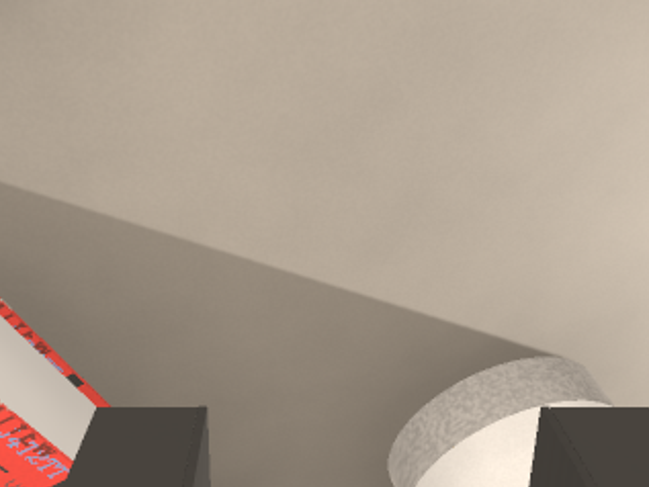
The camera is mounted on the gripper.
Of the point at <568, 1> and the point at <238, 387>, the one nearer the lens is the point at <568, 1>.
Of the point at <643, 54> and the point at <566, 217>, the one nearer the lens is the point at <643, 54>.
Seen from the camera, the point at <435, 21> lies at a depth of 5 inches.
The vector from the point at <435, 21> to the point at <238, 387> has a length of 4 inches.
The distance between the camera and the point at <52, 332> comes out to 6 inches.
The point at <494, 219> appears at a camera distance of 7 inches.
The distance from the point at <568, 1> to the point at <643, 54> is 1 inch.
